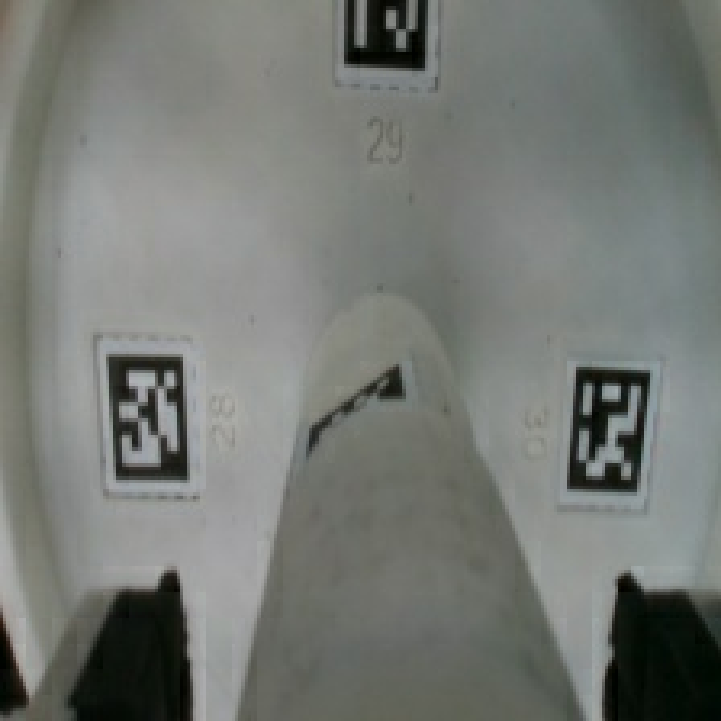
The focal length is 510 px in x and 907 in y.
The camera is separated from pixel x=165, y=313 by 14 cm.
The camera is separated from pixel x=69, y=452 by 14 cm.
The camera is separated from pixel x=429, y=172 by 13 cm.
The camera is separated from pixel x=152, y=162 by 13 cm.
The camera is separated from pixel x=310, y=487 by 7 cm.
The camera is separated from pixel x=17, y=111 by 12 cm.
